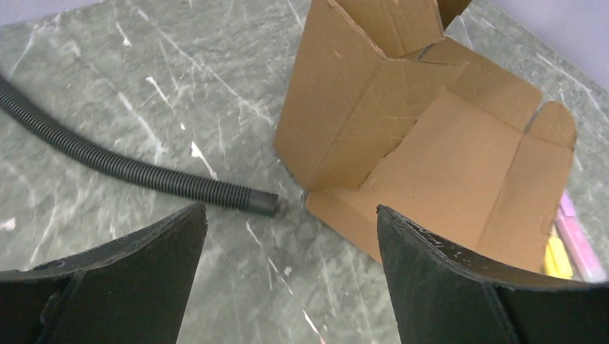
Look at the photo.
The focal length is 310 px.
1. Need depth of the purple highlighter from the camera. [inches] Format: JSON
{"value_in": 13.7}
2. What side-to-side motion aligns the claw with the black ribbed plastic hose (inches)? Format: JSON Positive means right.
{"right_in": -4.3}
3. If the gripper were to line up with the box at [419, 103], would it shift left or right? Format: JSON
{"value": "right"}
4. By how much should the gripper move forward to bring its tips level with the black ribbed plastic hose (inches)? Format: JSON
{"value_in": 4.0}
